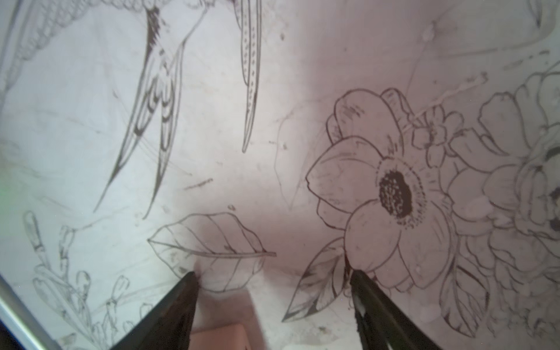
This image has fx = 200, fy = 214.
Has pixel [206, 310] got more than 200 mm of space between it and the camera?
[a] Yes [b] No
[b] No
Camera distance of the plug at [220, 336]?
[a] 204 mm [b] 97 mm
[b] 97 mm
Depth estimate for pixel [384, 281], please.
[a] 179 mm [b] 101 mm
[b] 101 mm
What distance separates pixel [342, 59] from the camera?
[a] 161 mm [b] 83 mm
[b] 83 mm
